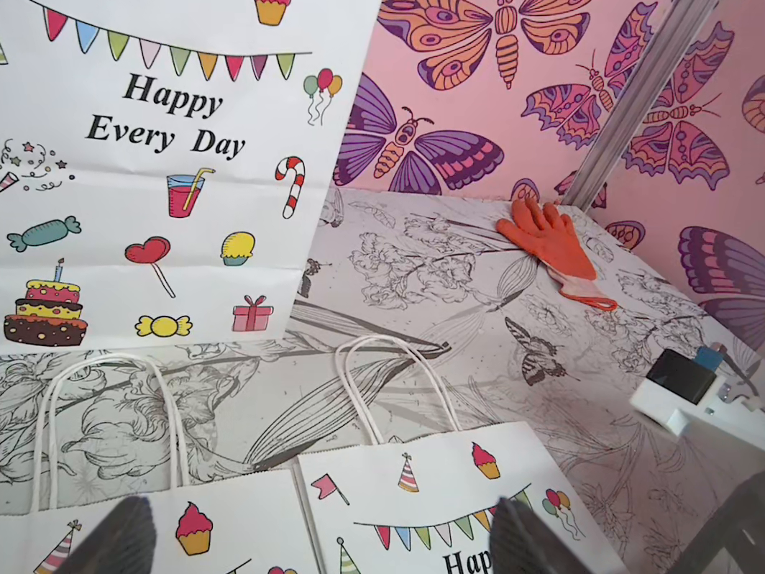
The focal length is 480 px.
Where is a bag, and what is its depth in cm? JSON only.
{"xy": [159, 73], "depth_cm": 25.6}
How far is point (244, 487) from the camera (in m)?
0.302
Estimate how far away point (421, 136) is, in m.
0.695
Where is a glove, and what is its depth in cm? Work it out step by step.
Pixel: (538, 229)
Edges: (512, 202), (617, 307)
Size in pixels = sqrt((617 - 512)**2 + (307 - 202)**2) = 148 px
Physical size ~ 20.5 cm
Distance = focal length * physical size / size in pixels = 480 * 20.5 / 148 = 66.5 cm
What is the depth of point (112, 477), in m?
0.288
